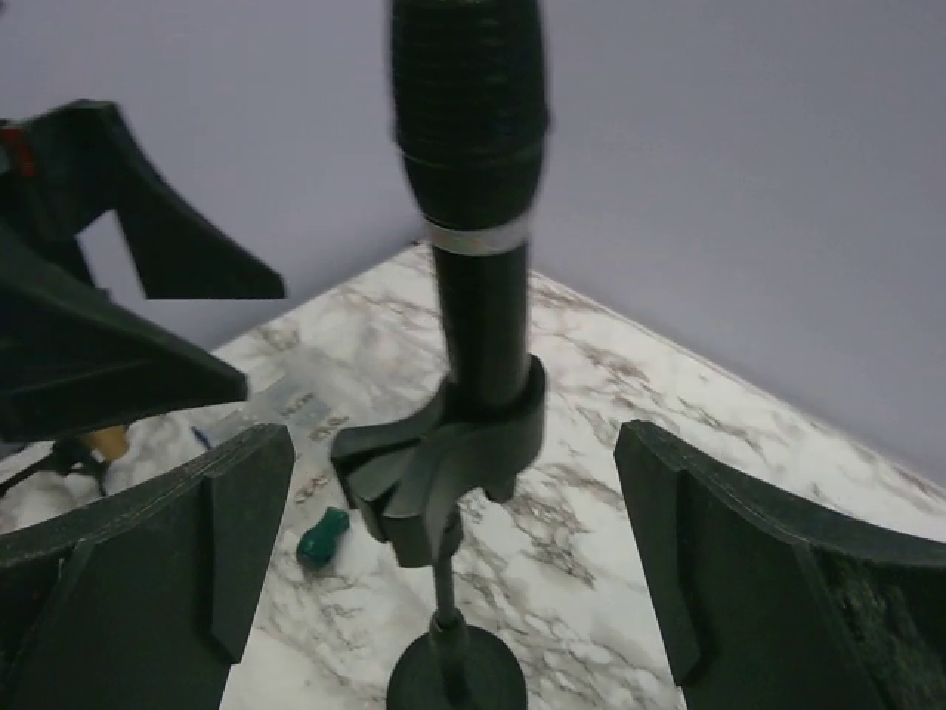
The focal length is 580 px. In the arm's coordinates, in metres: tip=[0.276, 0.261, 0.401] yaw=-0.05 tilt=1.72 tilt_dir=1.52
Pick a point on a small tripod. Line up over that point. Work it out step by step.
Small tripod: pixel (405, 472)
Going straight down, the gripper lands: below the picture
Error right in the picture: about -0.021 m
Error up in the picture: about 0.037 m
Picture right, in the arm's axes = (cos(yaw), sin(yaw)) = (cos(-0.05), sin(-0.05)) = (0.999, -0.050)
Picture up, in the arm's axes = (-sin(yaw), cos(yaw)) = (0.050, 0.999)
Move = error right * picture right + error up * picture up = -0.021 * (0.999, -0.050) + 0.037 * (0.050, 0.999) = (-0.019, 0.038) m
New position = tip + move = (0.276, 0.261) + (-0.019, 0.038) = (0.257, 0.299) m
Distance to move = sqrt((-0.019)^2 + 0.038^2) = 0.042 m
Already lined up (within 0.02 m)? 0.042 >= 0.02, so no
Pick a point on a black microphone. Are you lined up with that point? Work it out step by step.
Black microphone: pixel (467, 58)
Going straight down, the gripper lands: below the picture
Error right in the picture: about 0.006 m
Error up in the picture: about 0.046 m
Picture right, in the arm's axes = (cos(yaw), sin(yaw)) = (cos(-0.05), sin(-0.05)) = (0.999, -0.050)
Picture up, in the arm's axes = (-sin(yaw), cos(yaw)) = (0.050, 0.999)
Move = error right * picture right + error up * picture up = 0.006 * (0.999, -0.050) + 0.046 * (0.050, 0.999) = (0.008, 0.046) m
New position = tip + move = (0.276, 0.261) + (0.008, 0.046) = (0.284, 0.307) m
Distance to move = sqrt(0.008^2 + 0.046^2) = 0.047 m
Lined up (within 0.02 m)? 0.047 >= 0.02, so no
